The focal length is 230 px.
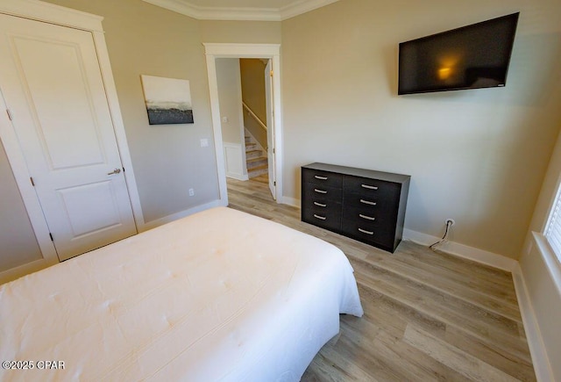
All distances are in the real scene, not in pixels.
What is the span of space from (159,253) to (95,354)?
653 millimetres

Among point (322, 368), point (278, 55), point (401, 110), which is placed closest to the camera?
point (322, 368)

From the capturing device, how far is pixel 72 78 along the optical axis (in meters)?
2.19

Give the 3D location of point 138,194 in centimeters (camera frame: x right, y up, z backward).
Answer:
(-175, -4, -281)

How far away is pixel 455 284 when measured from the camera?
76.9 inches

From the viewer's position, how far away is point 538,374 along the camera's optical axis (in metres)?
1.26

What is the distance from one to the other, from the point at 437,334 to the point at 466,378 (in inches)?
10.6

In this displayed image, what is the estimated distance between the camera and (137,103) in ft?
8.65

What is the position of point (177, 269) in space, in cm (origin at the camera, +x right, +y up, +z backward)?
(-58, -44, -128)

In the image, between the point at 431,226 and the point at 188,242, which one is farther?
the point at 431,226

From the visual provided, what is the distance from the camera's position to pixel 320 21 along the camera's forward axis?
111 inches

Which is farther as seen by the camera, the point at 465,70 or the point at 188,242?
the point at 465,70

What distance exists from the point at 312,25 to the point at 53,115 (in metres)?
2.99

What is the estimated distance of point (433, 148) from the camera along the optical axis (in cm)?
229

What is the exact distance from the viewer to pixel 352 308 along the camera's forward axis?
1.58 metres

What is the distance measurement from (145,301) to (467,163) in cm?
273

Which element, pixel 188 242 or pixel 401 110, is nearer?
pixel 188 242

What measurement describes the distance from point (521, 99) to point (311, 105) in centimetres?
205

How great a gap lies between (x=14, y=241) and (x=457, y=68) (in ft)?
13.6

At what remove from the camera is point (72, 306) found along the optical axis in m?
1.03

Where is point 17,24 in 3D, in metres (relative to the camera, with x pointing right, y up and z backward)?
(-2.18, 1.38, -1.89)

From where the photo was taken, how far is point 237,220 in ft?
6.08

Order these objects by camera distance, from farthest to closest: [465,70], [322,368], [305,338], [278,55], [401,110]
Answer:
1. [278,55]
2. [401,110]
3. [465,70]
4. [322,368]
5. [305,338]
